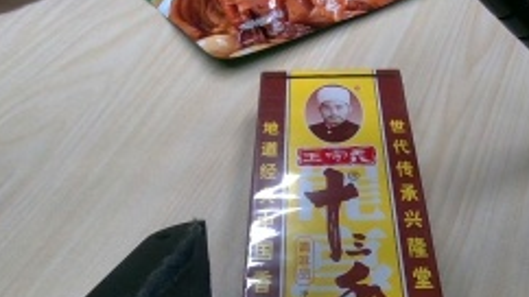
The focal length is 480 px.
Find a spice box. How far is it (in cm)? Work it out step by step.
Pixel: (346, 221)
Edges: (249, 223), (426, 218)
Span in the image = √((426 - 249)² + (223 - 218)²) = 177 px
Real span ≈ 5.7 cm
Distance from the camera = focal length × real span / span in the image = 480 × 5.7 / 177 = 15.5 cm
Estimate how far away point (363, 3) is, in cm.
26.3
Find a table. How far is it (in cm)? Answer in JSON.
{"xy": [36, 156], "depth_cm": 20.0}
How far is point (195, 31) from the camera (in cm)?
24.4
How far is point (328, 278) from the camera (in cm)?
14.1
